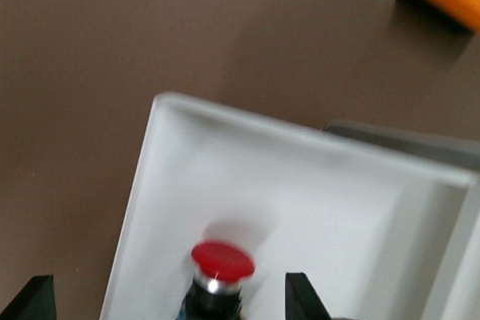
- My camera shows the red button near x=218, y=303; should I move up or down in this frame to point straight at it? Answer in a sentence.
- Head down to aim at the red button near x=218, y=303.
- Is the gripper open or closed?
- The gripper looks open, with its two dark fingers apart.
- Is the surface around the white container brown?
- Yes, it's brown.
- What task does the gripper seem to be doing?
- Reaching for an item in a tray.
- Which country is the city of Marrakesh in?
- Marrakesh is in Morocco.
